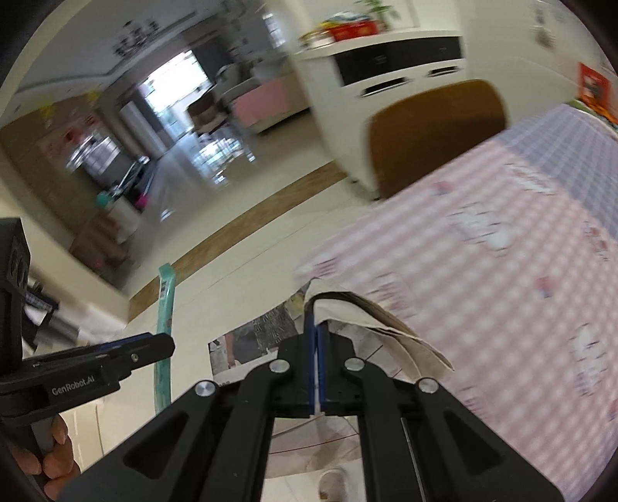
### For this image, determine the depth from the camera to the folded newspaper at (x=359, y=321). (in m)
Approx. 0.12 m

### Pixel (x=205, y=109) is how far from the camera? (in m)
Approx. 2.28 m

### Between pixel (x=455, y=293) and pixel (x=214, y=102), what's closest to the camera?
Pixel (x=455, y=293)

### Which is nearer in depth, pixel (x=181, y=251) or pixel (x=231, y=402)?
Pixel (x=231, y=402)

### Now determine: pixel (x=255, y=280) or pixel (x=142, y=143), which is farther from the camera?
Pixel (x=142, y=143)

